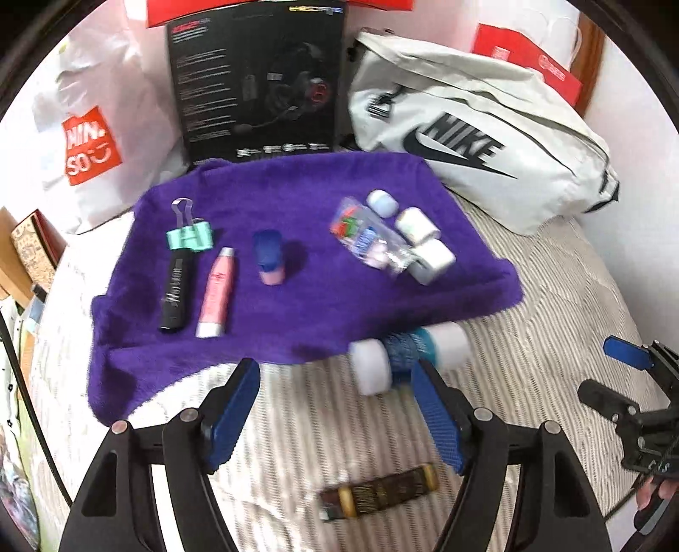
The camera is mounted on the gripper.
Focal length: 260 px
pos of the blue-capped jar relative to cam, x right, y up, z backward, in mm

[-49, 27, -182]

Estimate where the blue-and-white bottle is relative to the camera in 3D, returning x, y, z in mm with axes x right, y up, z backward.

[44, -37, -153]

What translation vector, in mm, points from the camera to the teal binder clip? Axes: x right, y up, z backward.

[-138, 55, -213]

